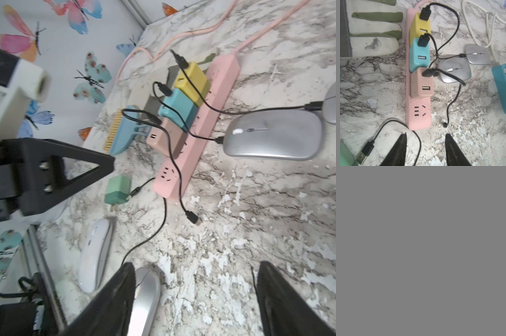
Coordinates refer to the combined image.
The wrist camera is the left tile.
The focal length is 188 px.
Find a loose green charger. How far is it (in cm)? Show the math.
Location: (118, 189)
Opposite edges: (114, 209), (121, 175)
Size in pixels = √((121 − 114)² + (209 − 175)²) = 35 px
Real size ≈ 6.6 cm
Depth = focal length × real size / size in pixels = 188 × 6.6 / 35 = 35.5 cm
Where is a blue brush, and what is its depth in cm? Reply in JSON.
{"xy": [124, 130], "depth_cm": 44.1}
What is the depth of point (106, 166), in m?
0.19
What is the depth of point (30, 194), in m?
0.16
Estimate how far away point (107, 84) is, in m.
0.65
